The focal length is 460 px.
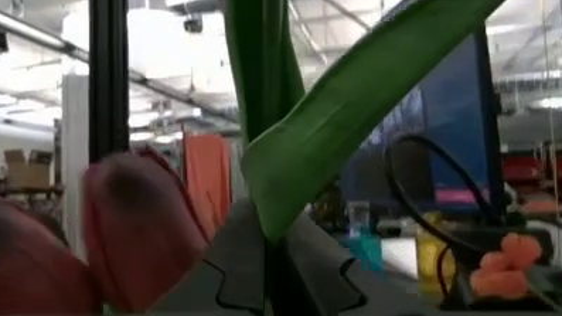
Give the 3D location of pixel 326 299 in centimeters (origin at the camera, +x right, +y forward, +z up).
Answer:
(0.6, 6.5, -2.0)

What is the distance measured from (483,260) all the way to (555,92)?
14.141ft

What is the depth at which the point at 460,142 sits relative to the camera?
723 millimetres

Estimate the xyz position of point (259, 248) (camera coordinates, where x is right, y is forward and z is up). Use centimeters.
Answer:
(-0.4, 7.8, -1.5)

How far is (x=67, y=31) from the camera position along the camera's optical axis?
10.830 ft

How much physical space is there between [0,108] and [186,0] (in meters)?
2.499

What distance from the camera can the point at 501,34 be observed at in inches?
144.89

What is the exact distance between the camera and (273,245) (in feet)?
0.284

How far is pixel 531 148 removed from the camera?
4006mm

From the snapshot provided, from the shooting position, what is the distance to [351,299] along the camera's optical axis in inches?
2.50

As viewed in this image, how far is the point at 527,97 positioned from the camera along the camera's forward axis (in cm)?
402.5

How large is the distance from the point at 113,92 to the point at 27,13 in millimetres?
3466

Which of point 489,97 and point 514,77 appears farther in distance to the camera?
point 514,77

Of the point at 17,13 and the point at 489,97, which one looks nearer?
the point at 489,97

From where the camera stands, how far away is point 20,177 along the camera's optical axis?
10.088ft

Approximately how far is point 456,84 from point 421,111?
96 millimetres

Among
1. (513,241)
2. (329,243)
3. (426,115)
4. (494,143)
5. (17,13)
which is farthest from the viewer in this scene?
(17,13)

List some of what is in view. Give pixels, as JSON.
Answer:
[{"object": "tulip stem", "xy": [256, 20]}]
